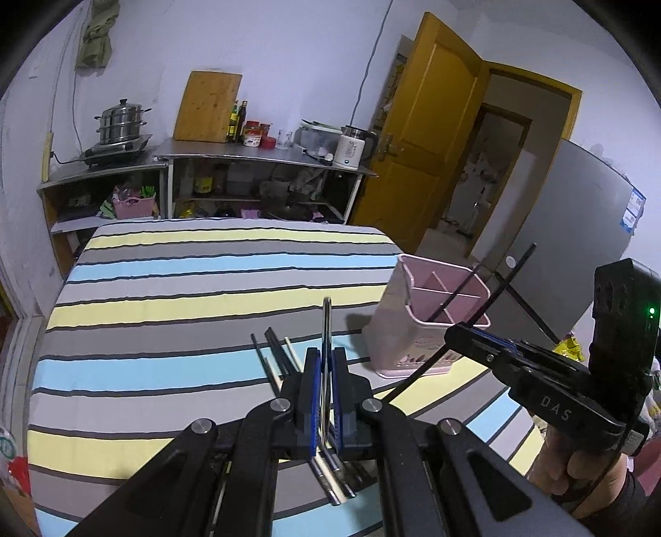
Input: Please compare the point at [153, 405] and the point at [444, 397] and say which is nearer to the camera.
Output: The point at [153, 405]
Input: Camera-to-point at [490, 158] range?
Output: Around 110.3 inches
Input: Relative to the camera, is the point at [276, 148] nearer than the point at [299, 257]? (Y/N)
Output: N
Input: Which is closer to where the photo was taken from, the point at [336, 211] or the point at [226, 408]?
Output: The point at [226, 408]
